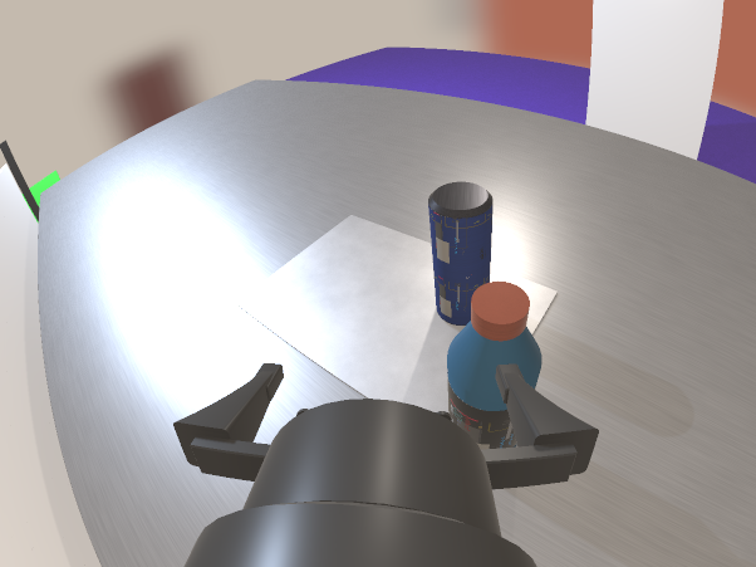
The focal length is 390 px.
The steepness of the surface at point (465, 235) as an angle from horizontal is 90 degrees.
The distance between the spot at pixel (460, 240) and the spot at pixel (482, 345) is 13 cm.
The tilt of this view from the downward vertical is 48 degrees.
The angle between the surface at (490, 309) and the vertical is 90 degrees.
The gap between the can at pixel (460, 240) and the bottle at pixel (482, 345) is 8 cm.
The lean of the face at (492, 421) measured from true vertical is 0 degrees.
